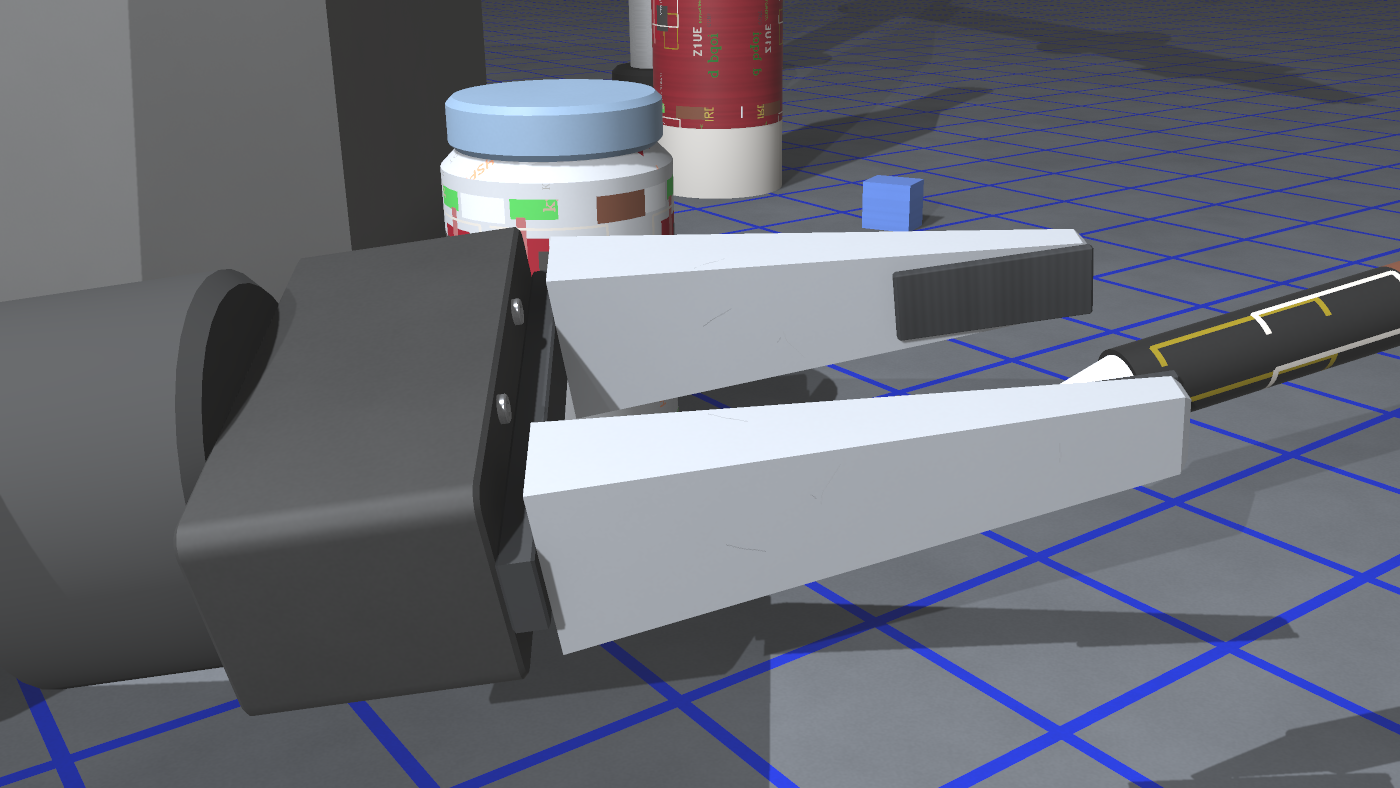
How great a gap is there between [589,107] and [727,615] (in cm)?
14.3

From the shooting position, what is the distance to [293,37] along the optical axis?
510 mm

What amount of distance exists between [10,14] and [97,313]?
34.8 cm

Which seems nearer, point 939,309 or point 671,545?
point 671,545

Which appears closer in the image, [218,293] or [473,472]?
[473,472]

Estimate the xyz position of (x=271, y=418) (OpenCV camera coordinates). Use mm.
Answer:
(-71, 4, 224)

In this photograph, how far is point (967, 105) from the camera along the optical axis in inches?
43.70

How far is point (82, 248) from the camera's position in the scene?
0.542 meters

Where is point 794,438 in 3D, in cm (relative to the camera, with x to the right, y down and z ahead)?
(1.5, 0.7, 21.0)

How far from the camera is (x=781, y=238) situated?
27.1 centimetres

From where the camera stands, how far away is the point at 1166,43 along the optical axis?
1.521 m

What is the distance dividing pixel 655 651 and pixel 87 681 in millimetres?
126

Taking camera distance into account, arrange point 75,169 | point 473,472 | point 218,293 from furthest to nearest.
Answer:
point 75,169, point 218,293, point 473,472

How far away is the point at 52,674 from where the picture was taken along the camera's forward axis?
0.232m

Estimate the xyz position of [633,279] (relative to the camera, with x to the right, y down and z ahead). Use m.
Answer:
(-0.013, -0.022, 0.261)

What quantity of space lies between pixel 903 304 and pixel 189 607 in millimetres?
140

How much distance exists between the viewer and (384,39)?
0.586m

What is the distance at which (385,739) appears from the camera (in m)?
0.287

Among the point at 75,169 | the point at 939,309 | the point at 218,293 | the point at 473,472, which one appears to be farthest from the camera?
the point at 75,169

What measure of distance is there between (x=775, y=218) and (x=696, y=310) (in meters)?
0.480

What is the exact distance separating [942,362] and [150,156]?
1.033 feet

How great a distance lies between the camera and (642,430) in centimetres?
21.5
